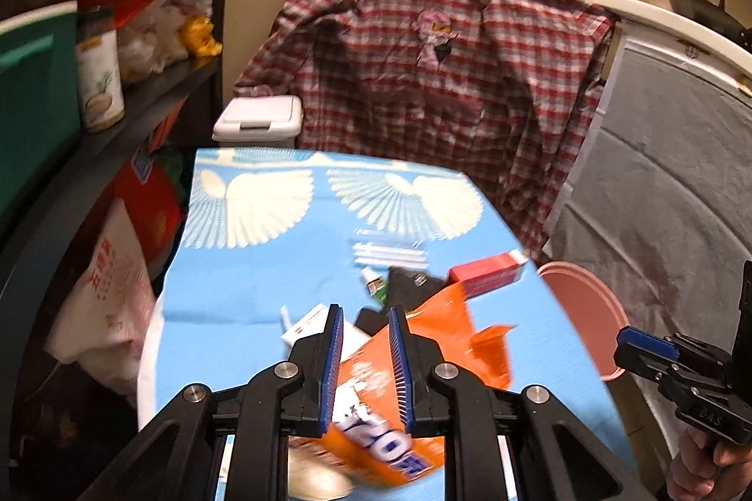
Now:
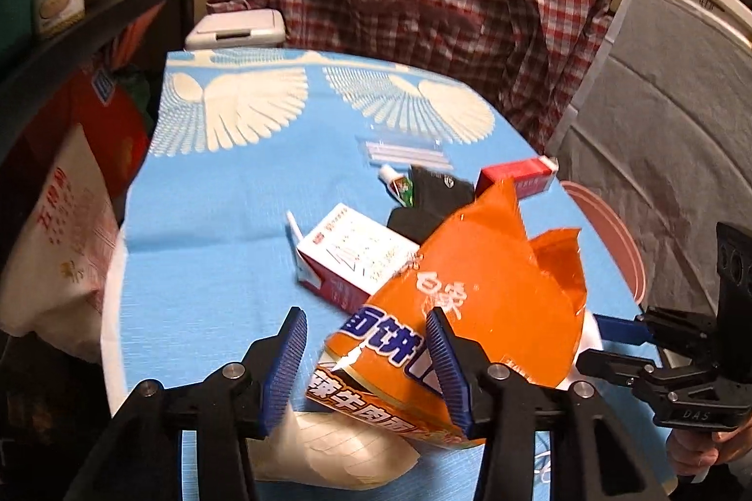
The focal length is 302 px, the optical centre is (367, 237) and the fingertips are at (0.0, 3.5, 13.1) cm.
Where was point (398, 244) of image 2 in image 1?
[354, 339]
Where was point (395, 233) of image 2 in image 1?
[358, 329]
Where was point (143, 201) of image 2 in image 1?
[176, 283]
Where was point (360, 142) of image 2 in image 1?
[351, 244]
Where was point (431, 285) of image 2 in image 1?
[362, 372]
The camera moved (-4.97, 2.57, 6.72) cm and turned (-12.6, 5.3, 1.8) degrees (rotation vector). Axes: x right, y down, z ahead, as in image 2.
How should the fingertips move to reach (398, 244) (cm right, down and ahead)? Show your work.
In image 1: (354, 339)
Lens distortion: small
Corrected for the turn = (354, 339) rotated by (12.6, -5.3, -1.8) degrees = (329, 270)
Parallax in x = 329 - 398 = -69 px
Pixels from centre = 329 - 367 = -38 px
Depth = (focal length * move right - pixels from centre * move ahead) / parallax = (302 * (-4.97) - (-38) * 6.72) / (-69) = (-1500.94 - (-255.36)) / (-69) = -1245.58 / (-69) = 18.1 cm
Right of the camera = (x - centre x) * depth / focal length = (398 - 367) * 18.1 / 302 = 1.9 cm
Down from the camera = (y - centre y) * depth / focal length = (244 - 237) * 18.1 / 302 = 0.4 cm
From the fingertips = (right, down, depth) - fingertips = (1.9, 0.4, 18.1) - (0.0, 3.5, 13.1) = (1.9, -3.1, 5.0) cm
Between the fingers? no
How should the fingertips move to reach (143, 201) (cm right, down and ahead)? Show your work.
In image 1: (176, 283)
Lens distortion: too large to triangulate
Depth ≈ 18.1 cm
Right of the camera ≈ -16.9 cm
Down from the camera ≈ -2.8 cm
From the fingertips = (right, down, depth) - fingertips = (-16.9, -2.8, 18.1) - (0.0, 3.5, 13.1) = (-16.9, -6.3, 5.0) cm
Between the fingers? no
